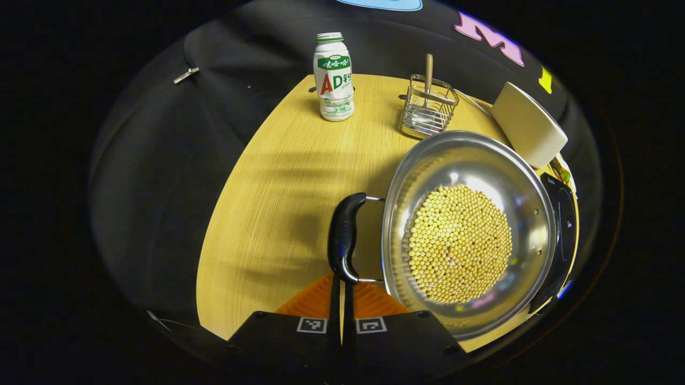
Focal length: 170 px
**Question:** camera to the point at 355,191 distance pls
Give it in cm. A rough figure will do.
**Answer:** 22

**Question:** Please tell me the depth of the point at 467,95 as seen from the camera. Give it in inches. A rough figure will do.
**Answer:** 14

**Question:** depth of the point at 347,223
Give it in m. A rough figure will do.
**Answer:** 0.13

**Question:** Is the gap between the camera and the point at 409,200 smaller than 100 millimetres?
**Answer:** No

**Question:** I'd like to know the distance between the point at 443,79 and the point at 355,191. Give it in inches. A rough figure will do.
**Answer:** 24

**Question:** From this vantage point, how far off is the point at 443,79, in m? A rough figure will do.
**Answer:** 0.41

